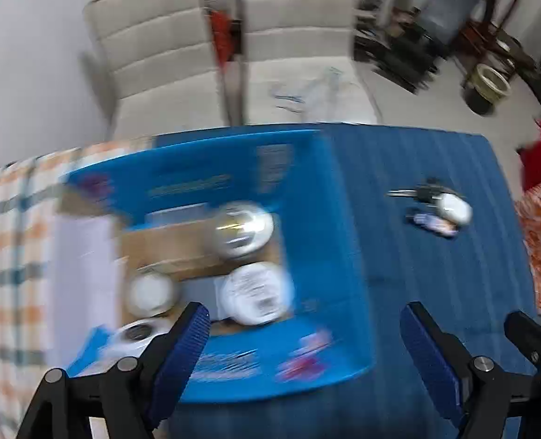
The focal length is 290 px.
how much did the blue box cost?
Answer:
can't tell from a photo
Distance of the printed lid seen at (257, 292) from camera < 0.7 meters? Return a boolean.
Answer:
True
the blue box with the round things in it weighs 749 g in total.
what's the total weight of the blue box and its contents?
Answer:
the blue box and its contents weigh 749 g.
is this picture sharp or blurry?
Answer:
blurry
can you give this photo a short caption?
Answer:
gripper over an open blue box
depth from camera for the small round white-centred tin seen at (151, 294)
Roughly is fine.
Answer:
0.32 meters.
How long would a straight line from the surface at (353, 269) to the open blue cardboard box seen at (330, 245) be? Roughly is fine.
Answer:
0.04 meters.
